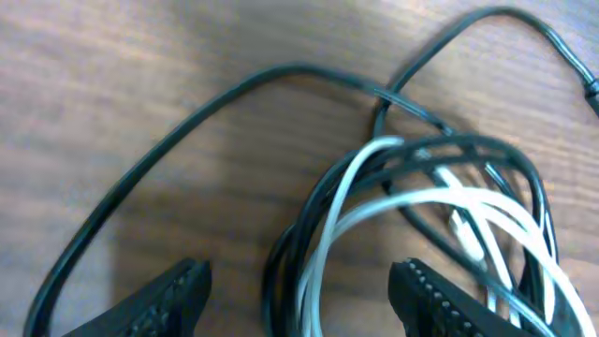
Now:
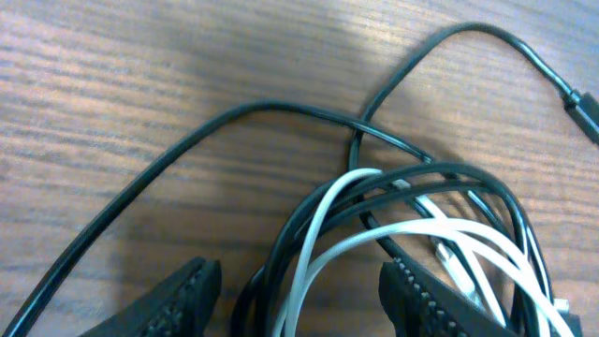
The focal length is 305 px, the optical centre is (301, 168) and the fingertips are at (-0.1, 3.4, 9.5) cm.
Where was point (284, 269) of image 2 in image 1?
[312, 228]
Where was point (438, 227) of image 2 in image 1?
[453, 196]
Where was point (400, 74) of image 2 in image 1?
[432, 50]
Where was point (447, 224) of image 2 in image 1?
[462, 193]
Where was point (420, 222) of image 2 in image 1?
[437, 191]
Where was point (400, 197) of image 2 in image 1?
[420, 167]
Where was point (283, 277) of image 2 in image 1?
[312, 236]
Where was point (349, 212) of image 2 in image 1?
[372, 179]
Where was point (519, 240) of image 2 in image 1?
[537, 215]
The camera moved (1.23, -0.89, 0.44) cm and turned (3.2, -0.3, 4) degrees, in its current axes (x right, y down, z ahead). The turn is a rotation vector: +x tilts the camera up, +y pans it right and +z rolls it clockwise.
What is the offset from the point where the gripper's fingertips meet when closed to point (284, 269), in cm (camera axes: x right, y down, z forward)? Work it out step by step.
In image 1: (312, 228)
Lens distortion: small
With the camera's turn undone = (312, 228) rotated by (-3.2, 0.3, -4) degrees = (319, 245)
Disparity in x = 319 - 284 = 35 px
Pixels from centre = 319 - 301 = 18 px
Depth = (focal length * move right - pixels from centre * move ahead) / disparity = (305 * 1.23 - 18 * 0.44) / 35 = (375.15 - 7.92) / 35 = 367.23 / 35 = 10.5 cm
Right of the camera = (x - centre x) * depth / focal length = (284 - 301) * 10.5 / 305 = -0.6 cm
Down from the camera = (y - centre y) * depth / focal length = (269 - 168) * 10.5 / 305 = 3.5 cm
Offset = (right, down, depth) - fingertips = (-0.6, 3.5, 10.5) - (-0.1, 3.4, 9.5) = (-0.5, 0.1, 1.0) cm
Would the fingertips close on that exact spot? maybe
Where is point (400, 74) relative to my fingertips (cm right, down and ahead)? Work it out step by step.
In image 1: (432, 50)
Lens distortion: small
With the camera's turn undone = (432, 50) rotated by (-3.2, 0.3, -4) degrees = (423, 60)
Disparity in x = 423 - 400 = 23 px
Pixels from centre = 423 - 301 = 122 px
Depth = (focal length * move right - pixels from centre * move ahead) / disparity = (305 * 1.23 - 122 * 0.44) / 23 = (375.15 - 53.68) / 23 = 321.47 / 23 = 14.0 cm
Right of the camera = (x - centre x) * depth / focal length = (400 - 301) * 14.0 / 305 = 4.5 cm
Down from the camera = (y - centre y) * depth / focal length = (74 - 168) * 14.0 / 305 = -4.3 cm
Offset = (right, down, depth) - fingertips = (4.5, -4.3, 14.0) - (-0.1, 3.4, 9.5) = (4.6, -7.7, 4.5) cm
Would the fingertips close on that exact spot? no
